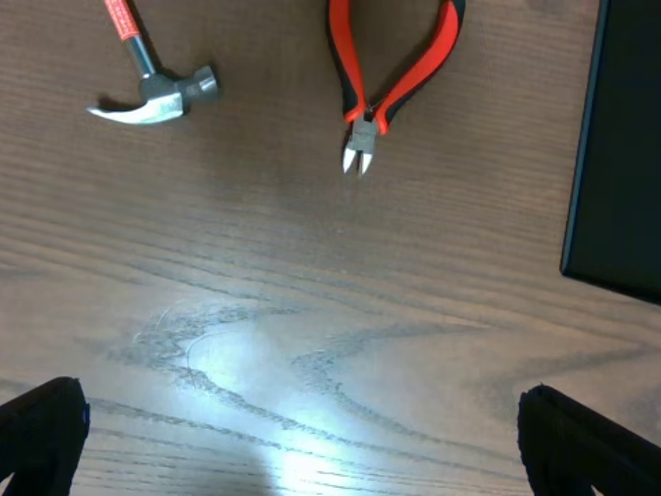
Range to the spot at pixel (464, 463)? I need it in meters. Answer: 0.277 meters.
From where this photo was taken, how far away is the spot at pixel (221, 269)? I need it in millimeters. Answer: 246 millimeters.
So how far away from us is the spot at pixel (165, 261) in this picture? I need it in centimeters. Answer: 24.2 centimeters.
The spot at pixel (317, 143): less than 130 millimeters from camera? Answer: Nope.
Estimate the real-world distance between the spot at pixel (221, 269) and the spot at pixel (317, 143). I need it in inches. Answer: 3.4 inches.
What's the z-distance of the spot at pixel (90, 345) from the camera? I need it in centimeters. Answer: 24.2 centimeters.
